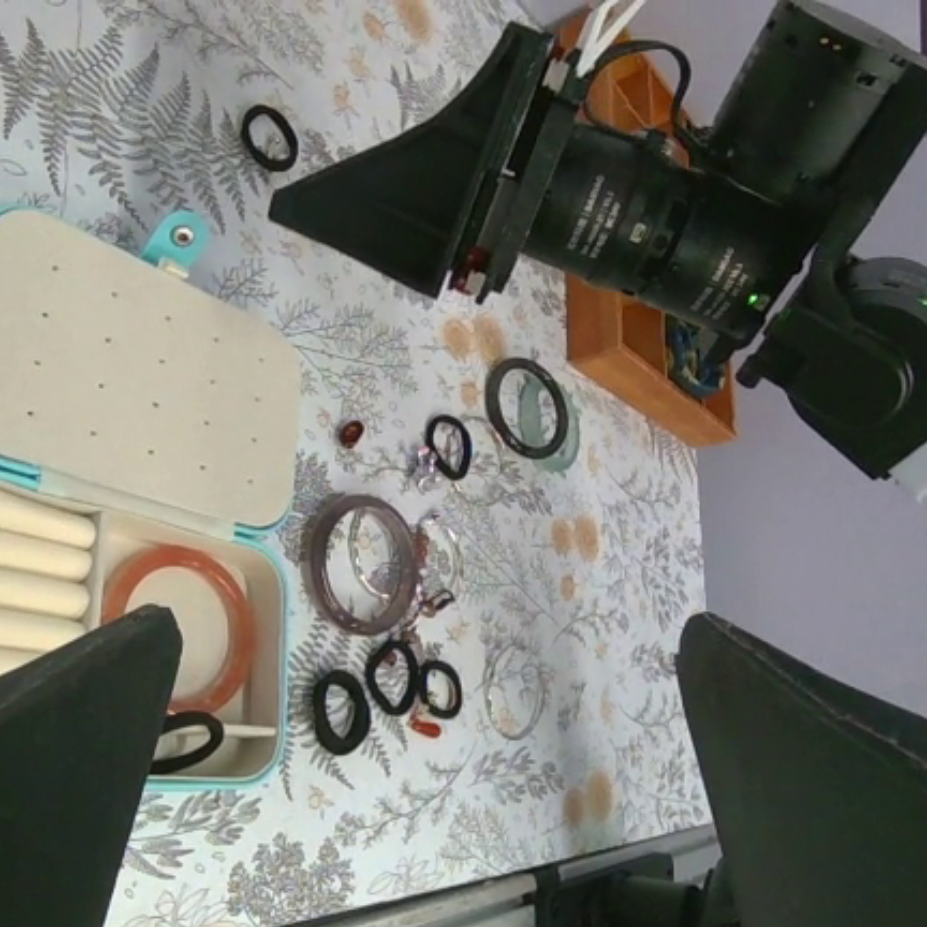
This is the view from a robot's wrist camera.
<question>left or right to line up w/ the case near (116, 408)?</question>
<answer>left</answer>
<question>Would the case remain out ahead of the end effector after it moves 8.5 cm forward? Reply YES or NO.</question>
<answer>YES</answer>
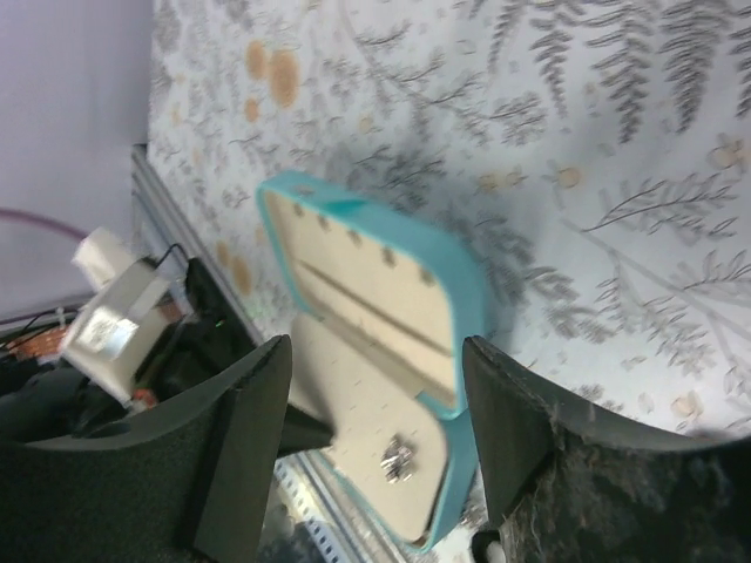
<question>left or right to line up w/ the silver charm near (397, 456)?</question>
<answer>right</answer>
<question>Would the case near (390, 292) remain out ahead of the end effector after it moves 5 cm forward? Reply YES or NO.</question>
<answer>YES</answer>
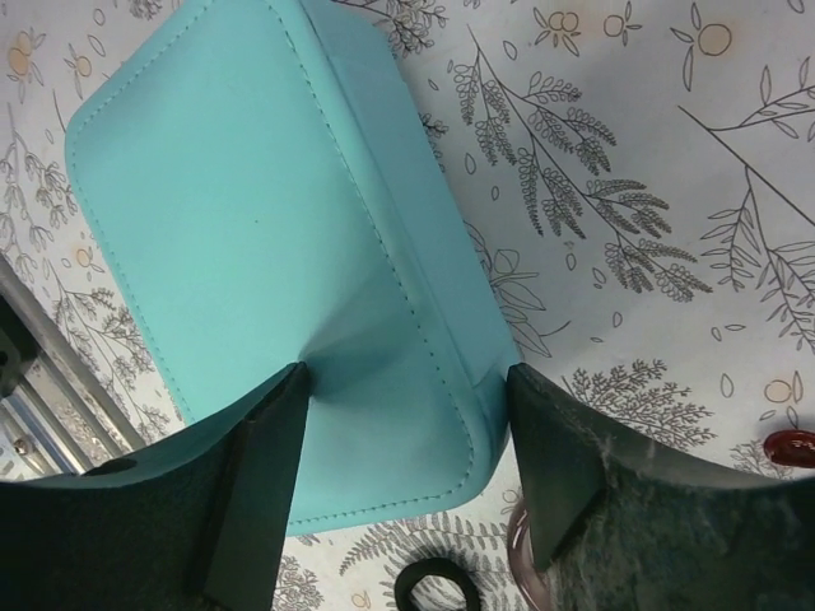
<question>left or right to line up w/ the rounded teal stitched case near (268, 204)?</question>
<answer>left</answer>
<question>Would the rounded teal stitched case remain out ahead of the end effector after it moves 1.6 cm forward? Reply YES or NO.</question>
<answer>YES</answer>
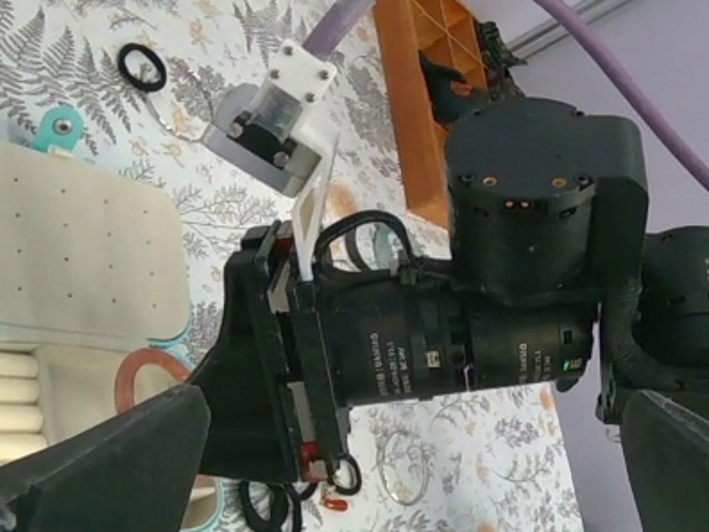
<question>left or right to line up w/ the case?</question>
<answer>left</answer>
<question>Would the case remain out ahead of the end effector after it moves 9 cm forward? Reply YES or NO.</question>
<answer>YES</answer>
